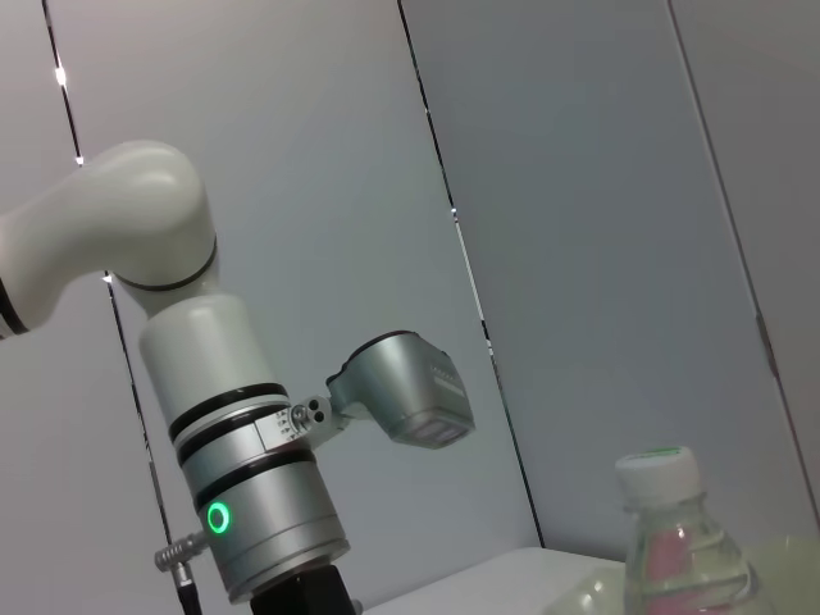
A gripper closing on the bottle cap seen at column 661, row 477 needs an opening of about 3 centimetres.
